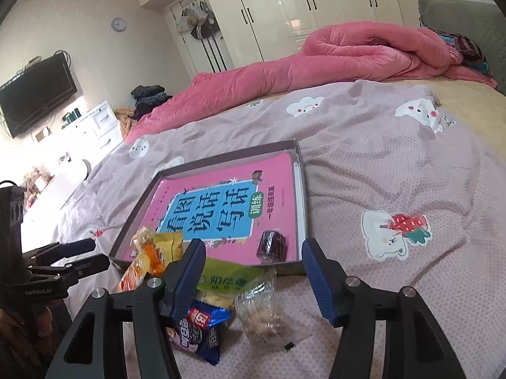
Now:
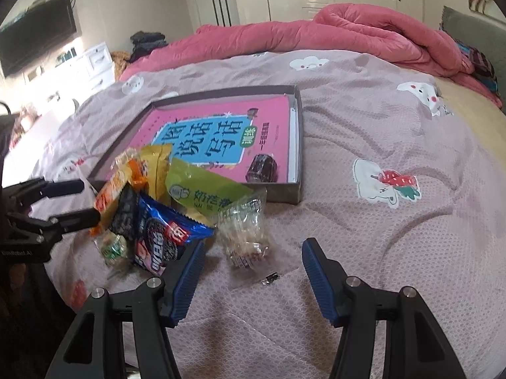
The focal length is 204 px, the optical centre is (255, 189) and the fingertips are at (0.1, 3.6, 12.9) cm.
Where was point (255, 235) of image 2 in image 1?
[268, 316]
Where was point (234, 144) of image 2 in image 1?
[243, 215]
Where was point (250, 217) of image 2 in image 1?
[262, 301]
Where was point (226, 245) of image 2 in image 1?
[244, 325]
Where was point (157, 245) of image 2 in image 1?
[183, 328]
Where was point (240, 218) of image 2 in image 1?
[254, 302]
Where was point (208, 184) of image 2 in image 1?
[222, 270]
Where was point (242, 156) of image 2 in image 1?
[252, 229]
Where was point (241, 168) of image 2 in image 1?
[252, 241]
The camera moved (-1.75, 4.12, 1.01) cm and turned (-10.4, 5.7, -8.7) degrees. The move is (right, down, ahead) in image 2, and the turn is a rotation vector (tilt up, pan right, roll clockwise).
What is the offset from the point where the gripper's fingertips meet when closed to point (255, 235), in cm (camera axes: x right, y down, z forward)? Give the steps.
Match in image 1: (268, 316)
Lens distortion: too large to triangulate
Depth by eye ≈ 14.6 cm
Right of the camera = (x - centre x) · depth / focal length = (255 - 255) · 14.6 / 204 = 0.0 cm
Down from the camera = (y - centre y) · depth / focal length = (235 - 189) · 14.6 / 204 = 3.3 cm
Offset = (right, down, depth) - fingertips = (0.0, 3.3, 14.6) - (0.1, 3.6, 12.9) = (-0.1, -0.3, 1.7) cm
Would the fingertips close on that exact spot? no
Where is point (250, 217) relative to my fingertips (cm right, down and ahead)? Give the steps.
Match in image 1: (262, 301)
Lens distortion: too large to triangulate
Depth by eye ≈ 15.7 cm
Right of the camera = (x - centre x) · depth / focal length = (250 - 255) · 15.7 / 204 = -0.4 cm
Down from the camera = (y - centre y) · depth / focal length = (217 - 189) · 15.7 / 204 = 2.2 cm
Offset = (right, down, depth) - fingertips = (-0.4, 2.2, 15.7) - (0.1, 3.6, 12.9) = (-0.5, -1.4, 2.8) cm
Would the fingertips close on that exact spot? no
